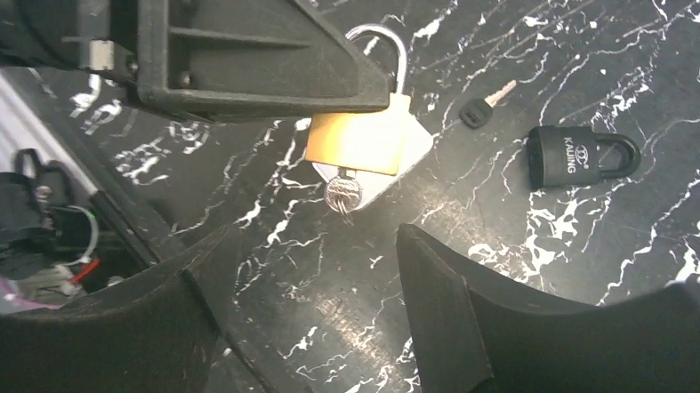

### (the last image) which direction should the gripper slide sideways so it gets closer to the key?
Right.

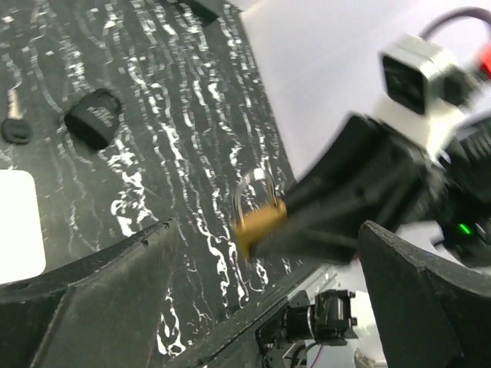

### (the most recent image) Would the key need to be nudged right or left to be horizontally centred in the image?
Right.

